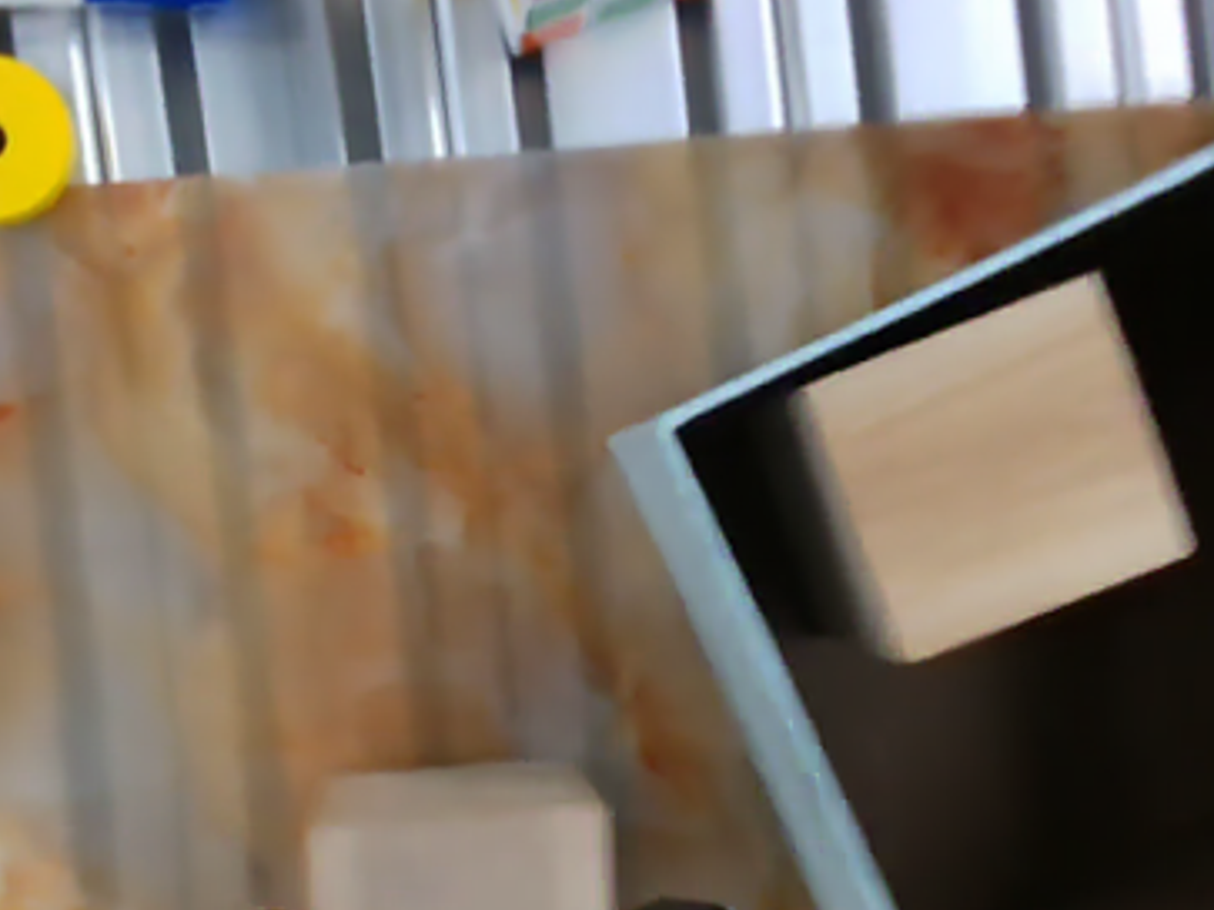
Query: If only the right half of the picture were kept, would the part of the box @ [1115, 801] be cropped out?
Result: no
Query: If the robot turned its wrist camera as little as possible so that the block @ [1001, 506] ended up dead centre, would it turn right or left?
Result: right
Query: Is the block @ [1001, 506] neither right of the centre nor in the exact middle of the photo?
Result: no
Query: Would the box @ [1115, 801] sit on the left once the photo is rotated through 180 degrees?
Result: yes
